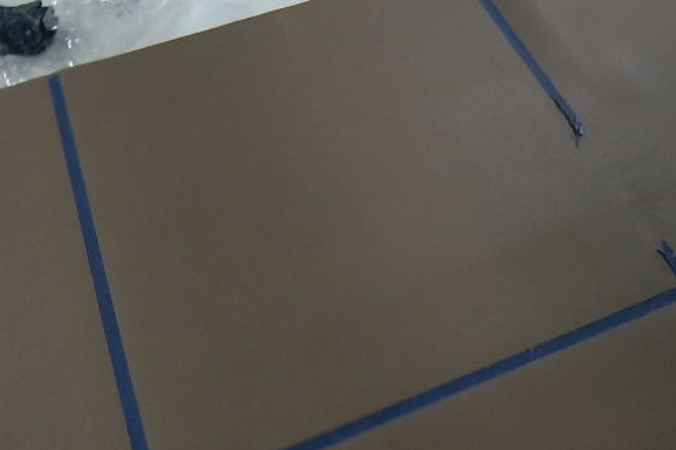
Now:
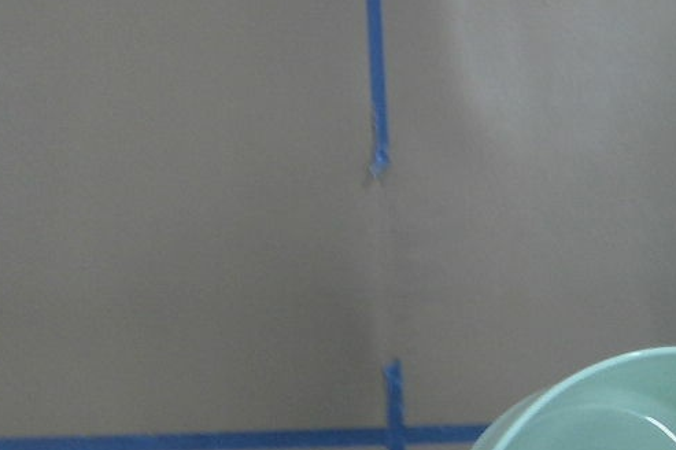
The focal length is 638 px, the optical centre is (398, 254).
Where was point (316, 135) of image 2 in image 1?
[529, 126]
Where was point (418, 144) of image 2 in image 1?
[595, 110]
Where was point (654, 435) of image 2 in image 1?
out of view
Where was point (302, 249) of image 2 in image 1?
[564, 197]
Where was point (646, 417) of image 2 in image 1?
out of view
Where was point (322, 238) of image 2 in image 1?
[572, 186]
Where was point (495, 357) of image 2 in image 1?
out of view
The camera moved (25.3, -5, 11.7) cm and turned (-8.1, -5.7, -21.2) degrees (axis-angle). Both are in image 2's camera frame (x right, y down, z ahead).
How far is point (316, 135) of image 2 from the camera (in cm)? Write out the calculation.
In image 1: (529, 126)
Lens distortion: small
With the camera's turn undone = (529, 126) rotated by (8.1, 5.7, 21.2) degrees = (659, 98)
Shift in x = 659 − 316 = 343 px
Pixels from centre = 659 − 398 = 261 px
Depth = (focal length × move right − pixels from centre × move ahead) ÷ shift = (638 × 25.3 − 261 × 11.7) ÷ 343 = (16141.4 − 3053.7) ÷ 343 = 13087.7 ÷ 343 = 38.2 cm
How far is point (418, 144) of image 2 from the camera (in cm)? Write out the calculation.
In image 1: (595, 110)
Lens distortion: small
With the camera's turn undone = (595, 110) rotated by (8.1, 5.7, 21.2) degrees = (734, 107)
Shift in x = 734 − 418 = 316 px
Pixels from centre = 734 − 398 = 336 px
Depth = (focal length × move right − pixels from centre × move ahead) ÷ shift = (638 × 25.3 − 336 × 11.7) ÷ 316 = (16141.4 − 3931.2) ÷ 316 = 12210.2 ÷ 316 = 38.6 cm
